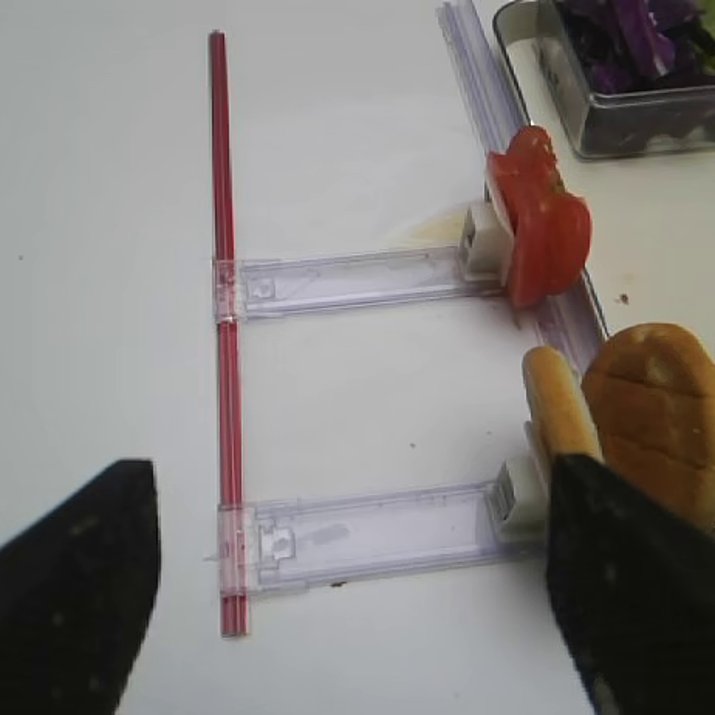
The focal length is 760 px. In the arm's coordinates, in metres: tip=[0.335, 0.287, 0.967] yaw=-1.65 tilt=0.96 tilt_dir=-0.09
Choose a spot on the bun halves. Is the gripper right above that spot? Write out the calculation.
Bun halves: pixel (656, 420)
Where the gripper would land: (343, 709)
Error right in the image ≈ 0.116 m
Error up in the image ≈ 0.087 m
Image right, in the arm's axes = (cos(yaw), sin(yaw)) = (cos(-1.65), sin(-1.65)) = (-0.079, -0.997)
Image up, in the arm's axes = (-sin(yaw), cos(yaw)) = (0.997, -0.079)
Move = error right · image right + error up · image up = 0.116 · (-0.079, -0.997) + 0.087 · (0.997, -0.079) = (0.078, -0.123) m
Goal = tip + move = (0.335, 0.287) + (0.078, -0.123) = (0.413, 0.164) m
Length of the move = √(0.078² + (-0.123)²) = 0.146 m
Lined up (within 0.02 m)? 0.146 ≥ 0.02, so no
